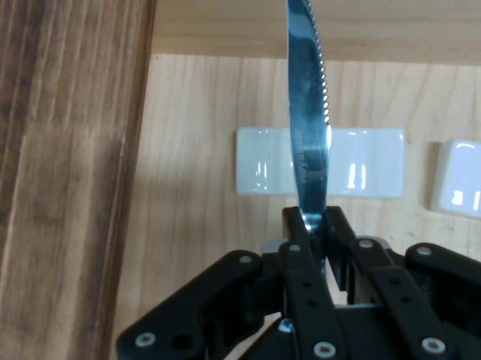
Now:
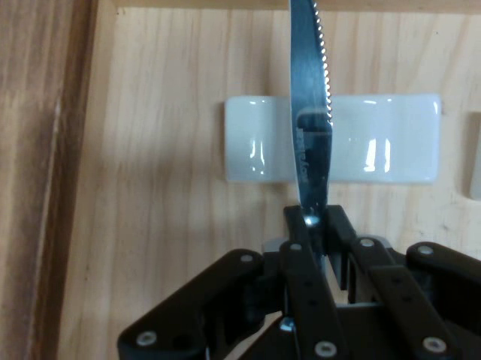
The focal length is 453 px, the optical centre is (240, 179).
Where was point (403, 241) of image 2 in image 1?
hidden
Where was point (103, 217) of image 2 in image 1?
[136, 222]
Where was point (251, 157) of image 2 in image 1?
[257, 175]
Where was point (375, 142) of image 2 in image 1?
[355, 165]
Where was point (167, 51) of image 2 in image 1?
[191, 89]
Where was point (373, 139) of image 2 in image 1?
[353, 163]
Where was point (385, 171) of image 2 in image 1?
[362, 188]
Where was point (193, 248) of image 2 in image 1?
[209, 248]
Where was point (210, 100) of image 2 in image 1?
[225, 129]
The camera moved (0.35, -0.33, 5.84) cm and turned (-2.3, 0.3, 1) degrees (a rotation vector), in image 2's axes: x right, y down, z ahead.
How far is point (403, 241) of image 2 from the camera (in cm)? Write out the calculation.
Same point in image 1: hidden, so can't triangulate
Estimated depth ≈ 22.5 cm
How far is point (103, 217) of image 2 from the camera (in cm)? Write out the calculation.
Same point in image 1: (136, 222)
Lens distortion: small
With the camera's turn undone = (136, 222) rotated by (2.3, -0.3, -1) degrees = (134, 206)
Parallax in x = 134 − 103 = 31 px
Pixels from centre = 134 − 240 = -106 px
Depth = (focal length × move right − pixels from centre × move ahead) ÷ parallax = (453 × 0.35 − (-106) × 5.84) ÷ 31 = (158.55 − (-619.04)) ÷ 31 = 777.59 ÷ 31 = 25.1 cm
